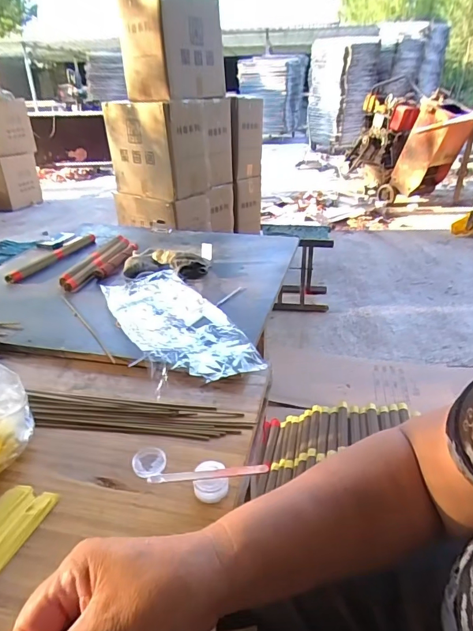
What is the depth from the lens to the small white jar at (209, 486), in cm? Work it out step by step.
Edge pixels: (211, 460), (211, 504)
Physical span across the line of sight ≈ 4.6 cm
Apparent span = 504 - 460 = 44 px
Focal length ≈ 420 px
Distance from the camera = focal length * physical span / apparent span = 420 * 4.6 / 44 = 43.9 cm
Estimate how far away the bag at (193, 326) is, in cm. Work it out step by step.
Edge pixels: (100, 286), (266, 367)
Physical span across the line of sight ≈ 33.0 cm
Apparent span = sqrt((266 - 100)^2 + (367 - 286)^2) = 185 px
Distance from the camera = focal length * physical span / apparent span = 420 * 33.0 / 185 = 74.9 cm
